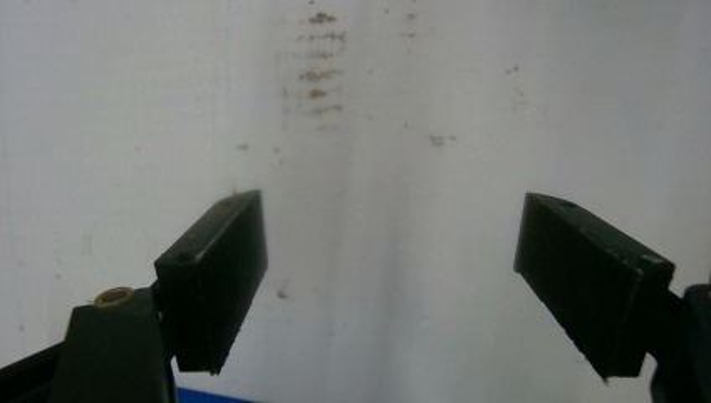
What depth would a depth sensor at the camera report for pixel (594, 266)? -> around 74 millimeters
What depth would a depth sensor at the camera report for pixel (126, 314)? -> around 63 millimeters
What depth would a depth sensor at the camera report for pixel (41, 212)? -> around 270 millimeters
What depth would a depth sensor at the camera report for pixel (183, 145)? -> around 247 millimeters
